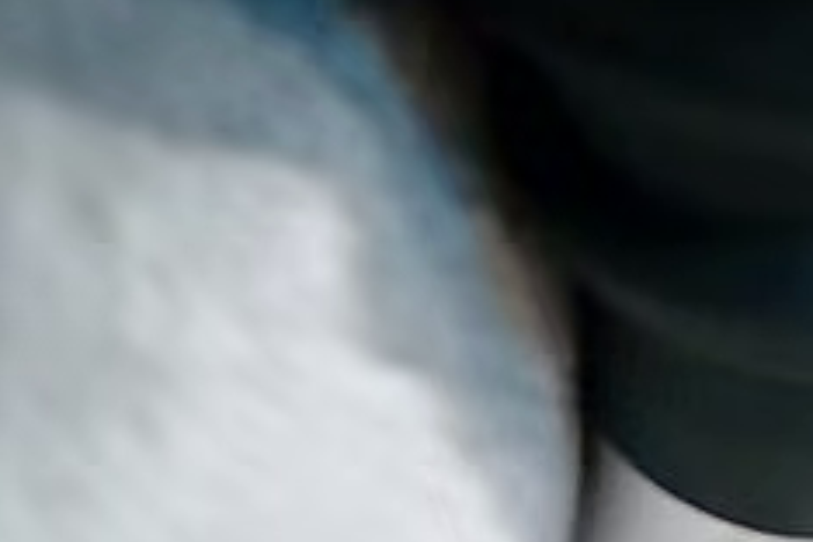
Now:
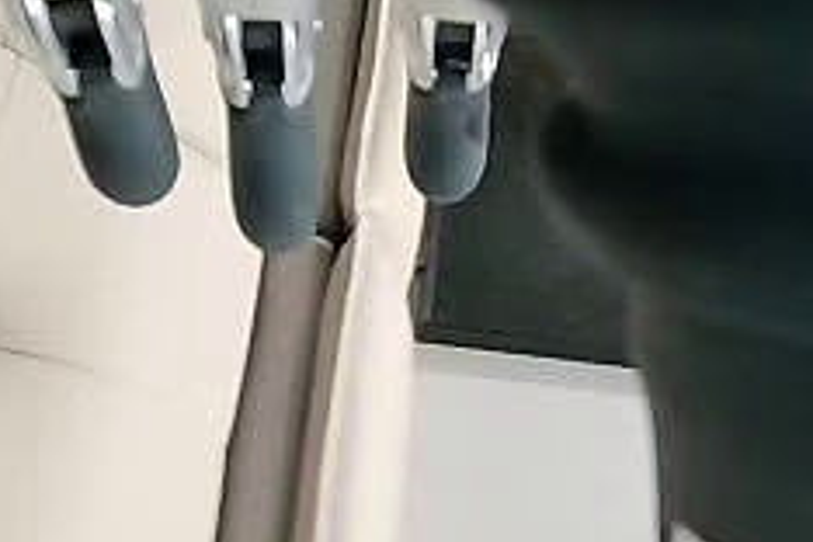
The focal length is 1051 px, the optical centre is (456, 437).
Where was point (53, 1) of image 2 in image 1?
moved
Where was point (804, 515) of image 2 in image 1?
on the gripper
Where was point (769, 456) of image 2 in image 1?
on the gripper
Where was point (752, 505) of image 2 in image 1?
on the gripper
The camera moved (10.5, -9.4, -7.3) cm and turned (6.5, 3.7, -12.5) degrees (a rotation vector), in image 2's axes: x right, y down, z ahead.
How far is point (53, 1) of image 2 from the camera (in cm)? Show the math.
Match in image 1: it moved, so can't triangulate
Estimated depth ≈ 13.4 cm
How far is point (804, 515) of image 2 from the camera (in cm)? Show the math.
Match in image 1: it moves with the camera, so can't triangulate
Estimated depth ≈ 8.0 cm
